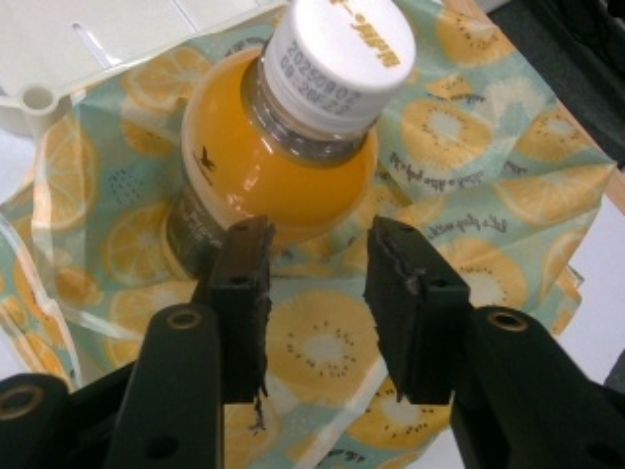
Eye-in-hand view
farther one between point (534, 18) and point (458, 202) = point (534, 18)
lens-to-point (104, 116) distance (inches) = 6
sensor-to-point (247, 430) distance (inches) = 6
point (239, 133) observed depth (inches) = 4
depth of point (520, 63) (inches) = 9
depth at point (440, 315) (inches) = 3
